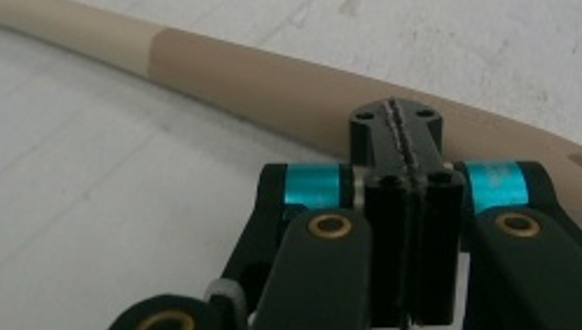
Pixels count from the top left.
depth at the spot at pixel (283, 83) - 10.4 cm
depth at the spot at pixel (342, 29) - 14.3 cm
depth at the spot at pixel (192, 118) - 13.1 cm
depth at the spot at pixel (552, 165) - 9.3 cm
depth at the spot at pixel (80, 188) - 12.4 cm
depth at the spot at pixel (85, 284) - 11.3 cm
